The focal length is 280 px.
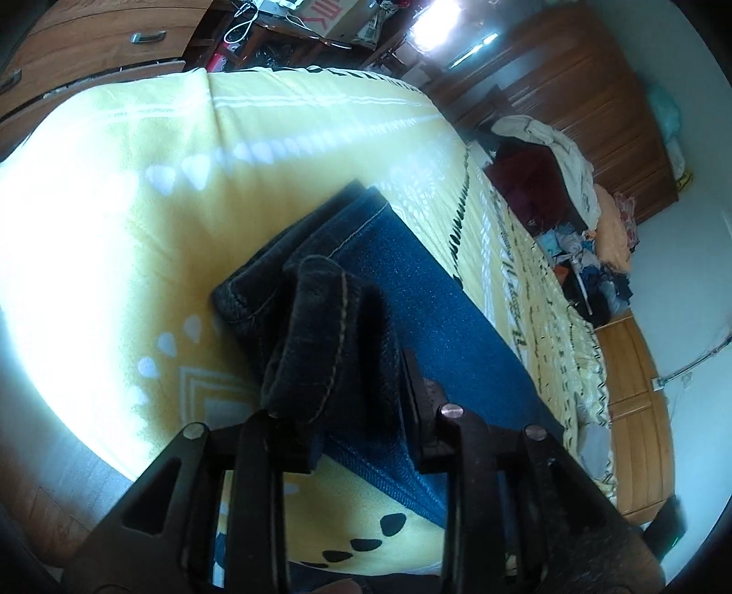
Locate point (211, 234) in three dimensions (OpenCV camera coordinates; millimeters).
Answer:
(-63, -23, 104)

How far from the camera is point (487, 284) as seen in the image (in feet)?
1.319

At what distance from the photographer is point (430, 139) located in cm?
55.4

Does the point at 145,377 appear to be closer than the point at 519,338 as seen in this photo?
Yes

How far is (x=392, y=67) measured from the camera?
1701 mm

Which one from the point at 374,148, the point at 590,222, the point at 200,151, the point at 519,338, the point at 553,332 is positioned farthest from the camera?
the point at 590,222

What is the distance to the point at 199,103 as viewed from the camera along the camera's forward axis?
0.400ft

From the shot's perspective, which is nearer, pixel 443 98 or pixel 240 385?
pixel 240 385

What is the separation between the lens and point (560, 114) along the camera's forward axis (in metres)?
1.401

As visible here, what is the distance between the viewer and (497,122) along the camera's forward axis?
1459mm

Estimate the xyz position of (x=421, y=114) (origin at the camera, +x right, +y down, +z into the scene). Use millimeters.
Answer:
(159, -471, 639)

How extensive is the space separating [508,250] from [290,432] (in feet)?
2.494

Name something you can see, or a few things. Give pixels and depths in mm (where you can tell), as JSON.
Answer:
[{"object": "yellow patterned bedspread", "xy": [137, 205], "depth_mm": 81}, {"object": "stitched cuff", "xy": [330, 329]}, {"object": "wooden wardrobe", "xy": [594, 92]}]

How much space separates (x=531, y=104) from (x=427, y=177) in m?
1.954

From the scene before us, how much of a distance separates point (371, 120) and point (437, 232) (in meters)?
0.182

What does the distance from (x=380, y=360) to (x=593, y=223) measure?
2.159m

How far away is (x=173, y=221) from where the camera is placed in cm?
9.2

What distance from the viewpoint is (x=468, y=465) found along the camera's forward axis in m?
0.052
